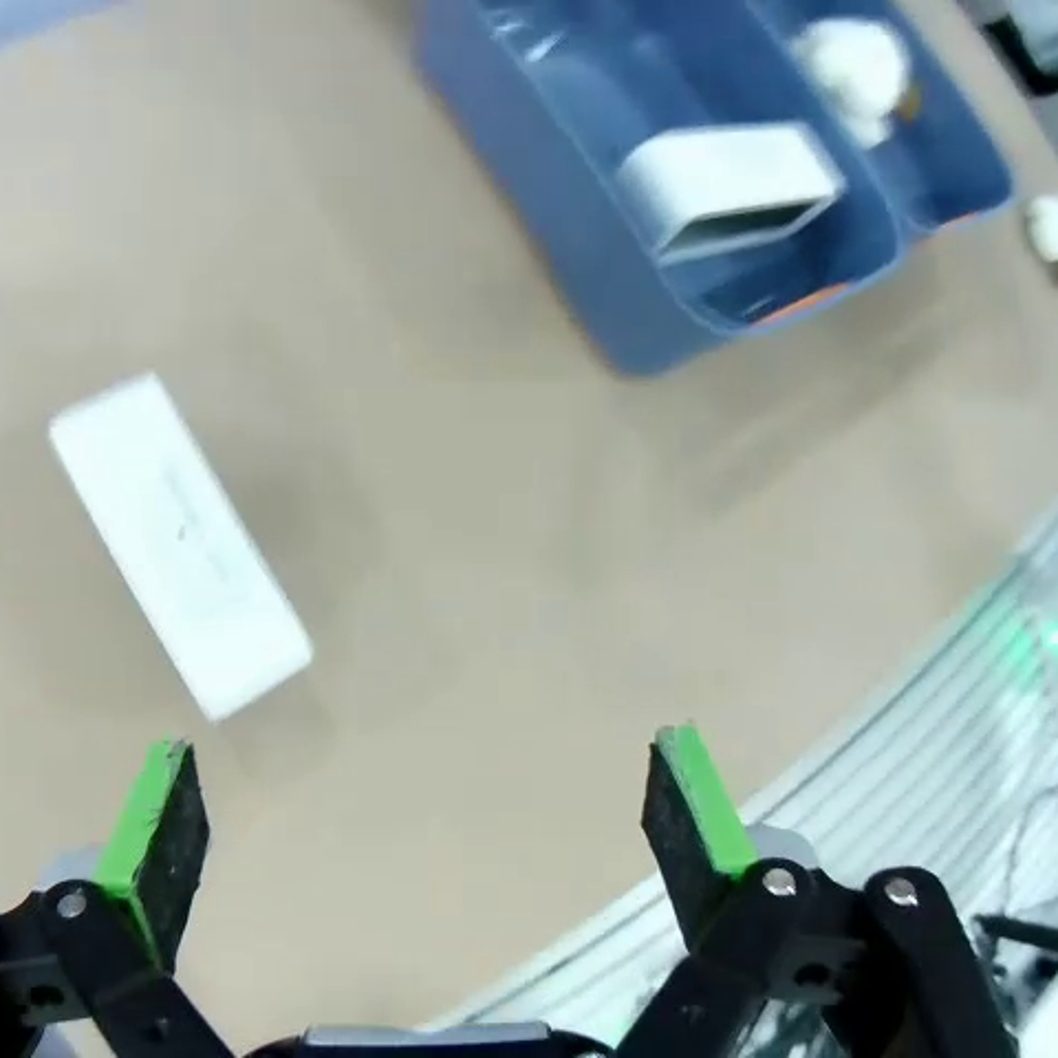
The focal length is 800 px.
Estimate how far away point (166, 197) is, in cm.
37.7
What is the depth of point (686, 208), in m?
0.359
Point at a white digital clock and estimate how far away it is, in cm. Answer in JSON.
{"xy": [181, 545], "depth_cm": 28.8}
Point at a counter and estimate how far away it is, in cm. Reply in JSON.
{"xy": [450, 574], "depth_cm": 38.7}
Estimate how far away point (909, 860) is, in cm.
61.9
